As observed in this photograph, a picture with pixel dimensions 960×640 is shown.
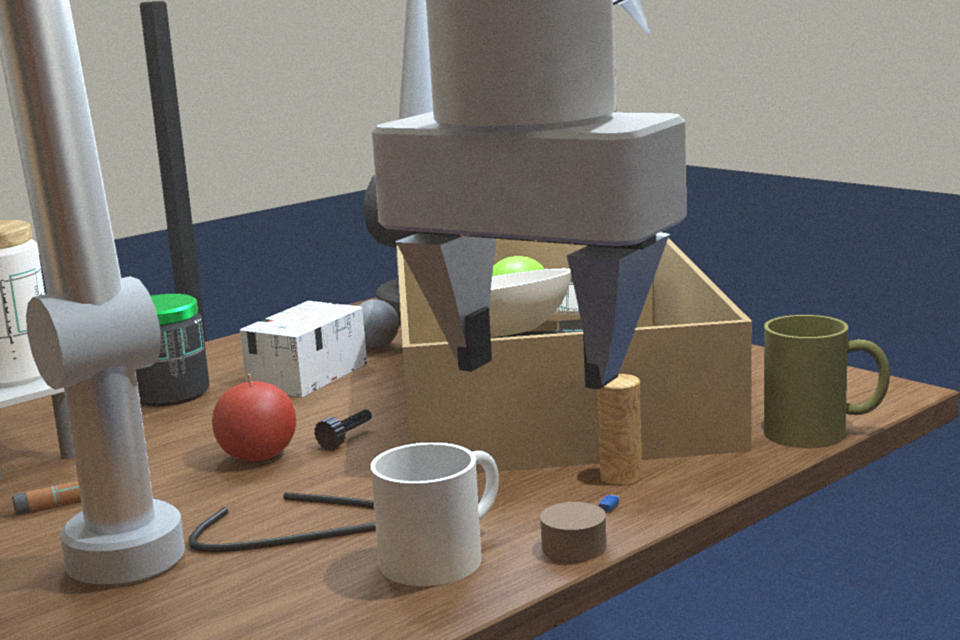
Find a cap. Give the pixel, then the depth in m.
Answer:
(573, 531), 0.957 m

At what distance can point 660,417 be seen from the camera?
44.66 inches

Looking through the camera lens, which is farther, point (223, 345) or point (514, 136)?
point (223, 345)

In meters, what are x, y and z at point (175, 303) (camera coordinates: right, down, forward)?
(-0.318, -0.017, 1.357)

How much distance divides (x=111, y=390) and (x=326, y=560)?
205 mm

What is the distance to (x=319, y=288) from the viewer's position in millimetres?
4694

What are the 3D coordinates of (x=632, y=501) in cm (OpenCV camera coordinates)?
(12.4, 14.8, 106.1)

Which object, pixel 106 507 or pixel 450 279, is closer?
pixel 450 279

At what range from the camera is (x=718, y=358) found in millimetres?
1123

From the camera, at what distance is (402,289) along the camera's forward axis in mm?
1288

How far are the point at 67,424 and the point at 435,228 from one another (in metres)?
0.80

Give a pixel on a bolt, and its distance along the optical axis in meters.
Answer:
(337, 431), 1.199 meters

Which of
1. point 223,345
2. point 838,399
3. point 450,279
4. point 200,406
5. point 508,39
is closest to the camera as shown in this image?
point 508,39

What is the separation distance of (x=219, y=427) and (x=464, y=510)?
321 millimetres

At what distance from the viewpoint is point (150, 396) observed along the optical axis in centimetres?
134.8

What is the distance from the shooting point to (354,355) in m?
1.43

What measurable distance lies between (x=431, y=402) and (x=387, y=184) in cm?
60.2

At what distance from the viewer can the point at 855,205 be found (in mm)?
5566

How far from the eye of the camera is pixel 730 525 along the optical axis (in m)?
1.05
